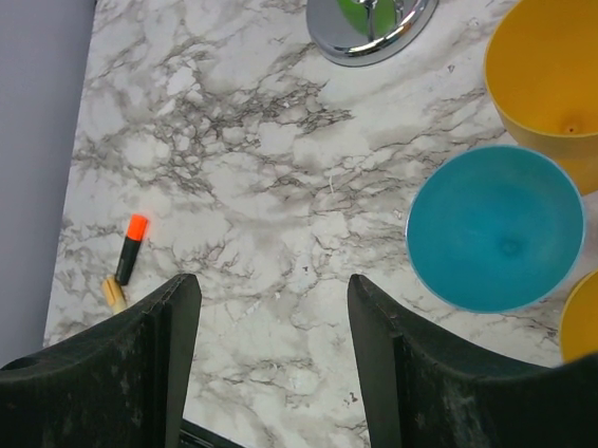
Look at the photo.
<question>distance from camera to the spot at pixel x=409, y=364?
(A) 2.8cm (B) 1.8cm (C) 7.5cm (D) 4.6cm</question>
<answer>C</answer>
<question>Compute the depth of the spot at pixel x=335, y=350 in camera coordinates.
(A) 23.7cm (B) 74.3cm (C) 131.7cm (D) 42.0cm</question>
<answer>D</answer>
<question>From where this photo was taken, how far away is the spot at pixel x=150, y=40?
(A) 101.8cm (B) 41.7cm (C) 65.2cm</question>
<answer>C</answer>
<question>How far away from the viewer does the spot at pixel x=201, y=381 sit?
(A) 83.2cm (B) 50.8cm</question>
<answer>B</answer>
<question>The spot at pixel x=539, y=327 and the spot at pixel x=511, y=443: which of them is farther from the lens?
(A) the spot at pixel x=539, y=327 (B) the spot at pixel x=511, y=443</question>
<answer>A</answer>
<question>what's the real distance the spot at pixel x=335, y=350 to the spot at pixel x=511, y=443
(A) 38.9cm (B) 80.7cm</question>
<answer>A</answer>
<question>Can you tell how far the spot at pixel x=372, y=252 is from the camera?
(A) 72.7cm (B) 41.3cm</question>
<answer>B</answer>
